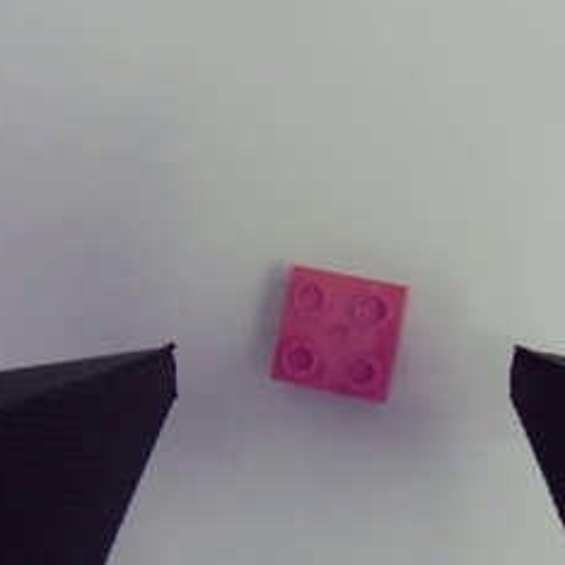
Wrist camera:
Query: How wide must the gripper open to fit around the pink-red duplo brick?
[a] 6.5 cm [b] 3.0 cm [c] 0.7 cm [d] 1.4 cm
Result: [b]
Query: How far from the camera would you say the pink-red duplo brick is?
[a] 13.9 cm [b] 8.1 cm
Result: [a]
